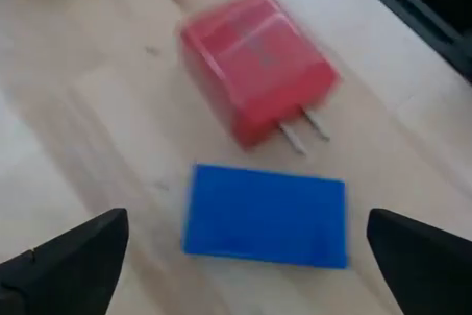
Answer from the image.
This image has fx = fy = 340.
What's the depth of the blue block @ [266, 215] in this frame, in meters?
0.121

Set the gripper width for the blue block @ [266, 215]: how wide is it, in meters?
0.031

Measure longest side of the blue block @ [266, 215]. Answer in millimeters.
56

